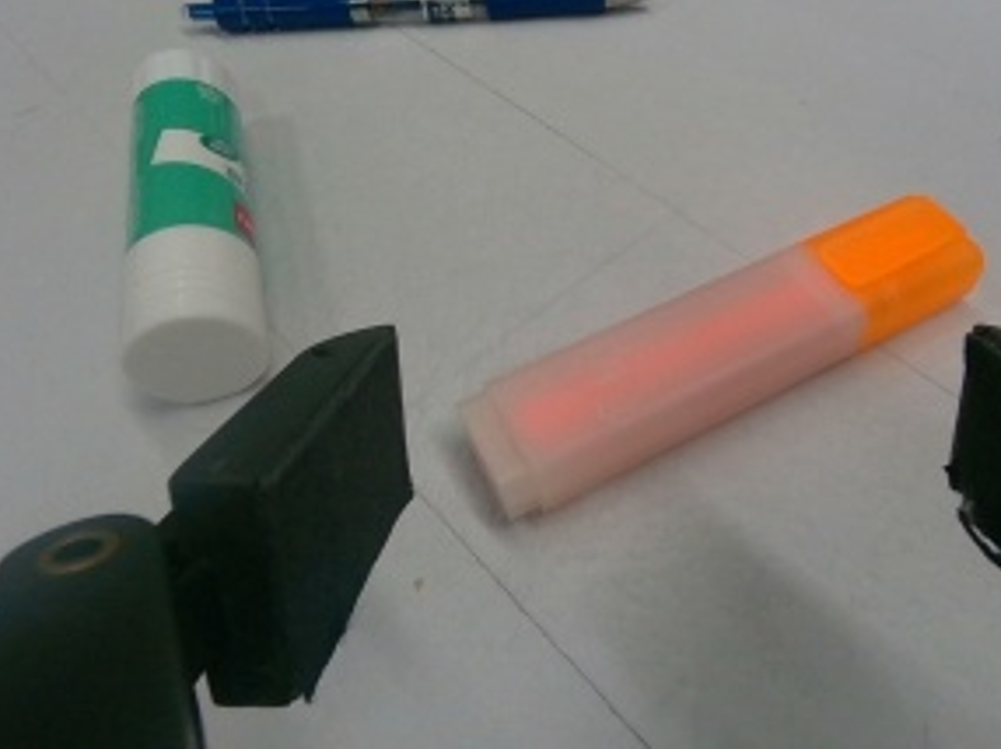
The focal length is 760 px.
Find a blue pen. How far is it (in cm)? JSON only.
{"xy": [341, 5], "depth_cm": 24.0}
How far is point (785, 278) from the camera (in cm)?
15.8
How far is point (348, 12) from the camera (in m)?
0.240
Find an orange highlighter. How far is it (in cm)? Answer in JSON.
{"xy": [572, 418], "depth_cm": 13.8}
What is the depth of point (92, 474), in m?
0.146
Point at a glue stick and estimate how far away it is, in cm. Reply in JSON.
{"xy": [194, 274], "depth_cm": 14.5}
